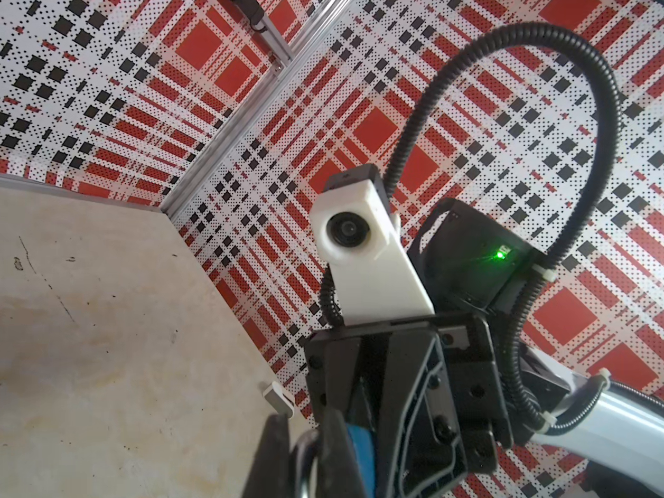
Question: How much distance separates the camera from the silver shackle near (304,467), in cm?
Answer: 7.7 centimetres or so.

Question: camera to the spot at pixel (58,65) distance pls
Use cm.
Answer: Its depth is about 49.2 centimetres.

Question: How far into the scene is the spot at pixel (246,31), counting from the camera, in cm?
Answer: Somewhere near 67.4 centimetres.

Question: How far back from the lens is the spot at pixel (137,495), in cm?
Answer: Somewhere near 37.6 centimetres.

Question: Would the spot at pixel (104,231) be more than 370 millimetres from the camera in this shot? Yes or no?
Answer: Yes

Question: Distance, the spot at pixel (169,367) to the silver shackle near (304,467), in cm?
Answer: roughly 52.4 centimetres

